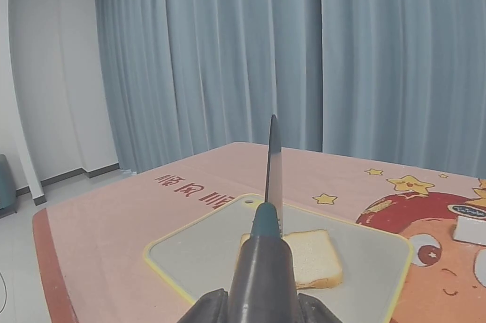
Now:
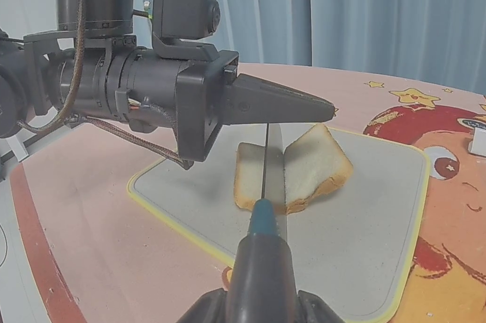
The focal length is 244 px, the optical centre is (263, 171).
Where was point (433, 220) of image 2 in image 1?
[407, 304]
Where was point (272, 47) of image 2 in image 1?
[287, 129]
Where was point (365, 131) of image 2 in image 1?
[358, 220]
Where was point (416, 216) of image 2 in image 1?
[392, 300]
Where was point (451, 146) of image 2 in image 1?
[437, 234]
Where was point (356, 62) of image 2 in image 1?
[364, 144]
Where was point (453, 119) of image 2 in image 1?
[444, 206]
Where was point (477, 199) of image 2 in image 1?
[454, 283]
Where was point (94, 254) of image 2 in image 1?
[109, 307]
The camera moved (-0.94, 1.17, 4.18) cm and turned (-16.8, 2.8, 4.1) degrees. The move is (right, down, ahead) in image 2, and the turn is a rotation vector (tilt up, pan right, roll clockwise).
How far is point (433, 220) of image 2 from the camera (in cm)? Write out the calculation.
Match in image 1: (407, 304)
Lens distortion: too large to triangulate
Estimated depth ≈ 16.0 cm
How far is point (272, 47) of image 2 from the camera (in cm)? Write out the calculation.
Match in image 1: (287, 129)
Lens distortion: too large to triangulate
Estimated depth ≈ 104.2 cm
